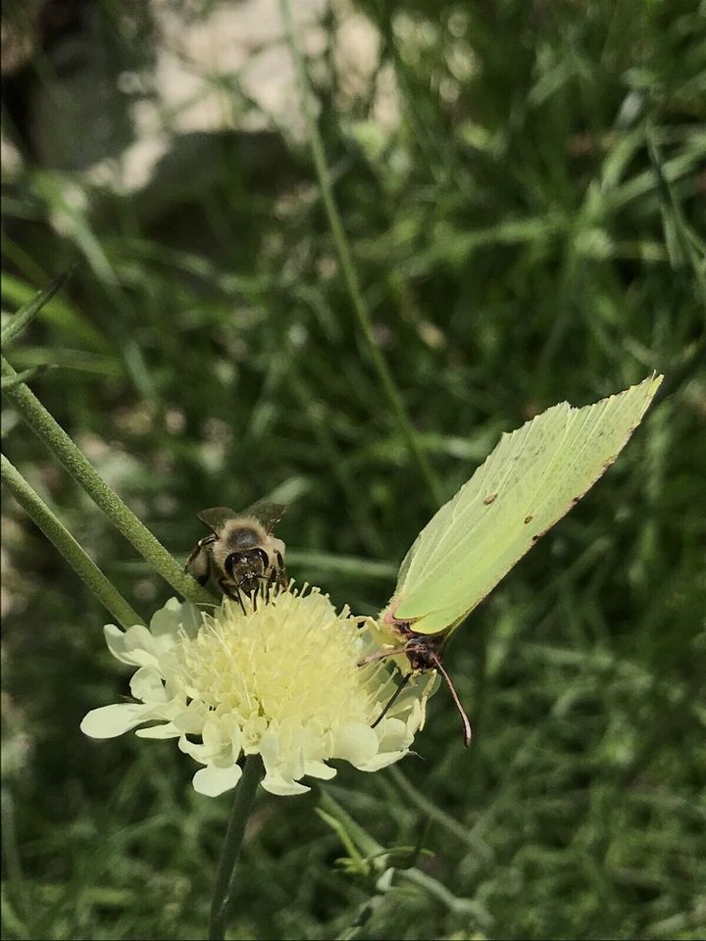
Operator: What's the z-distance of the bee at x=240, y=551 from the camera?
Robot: Looks like 12.5 cm.
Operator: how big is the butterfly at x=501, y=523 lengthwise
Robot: About 3.4 cm.
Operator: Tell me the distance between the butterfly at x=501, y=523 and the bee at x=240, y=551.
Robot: Close to 2.1 cm.
